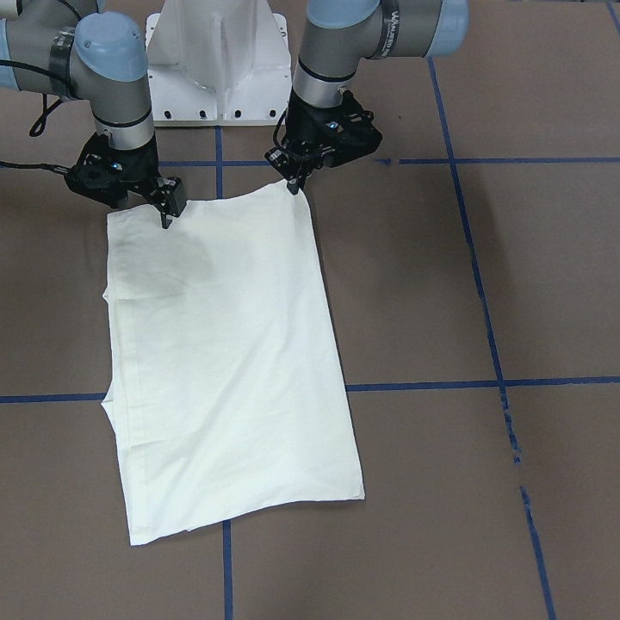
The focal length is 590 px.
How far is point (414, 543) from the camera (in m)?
0.76
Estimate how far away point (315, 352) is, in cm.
84.5
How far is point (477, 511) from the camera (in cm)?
78.1
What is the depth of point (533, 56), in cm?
113.6
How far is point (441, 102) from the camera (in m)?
1.07
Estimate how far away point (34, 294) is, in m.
0.88
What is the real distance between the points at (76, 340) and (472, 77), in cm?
86.0
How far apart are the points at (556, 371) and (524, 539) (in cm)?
25.0
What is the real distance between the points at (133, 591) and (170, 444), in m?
0.18
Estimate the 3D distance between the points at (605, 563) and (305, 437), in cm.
41.3
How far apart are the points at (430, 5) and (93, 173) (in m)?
0.45
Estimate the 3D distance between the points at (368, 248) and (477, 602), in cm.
51.5
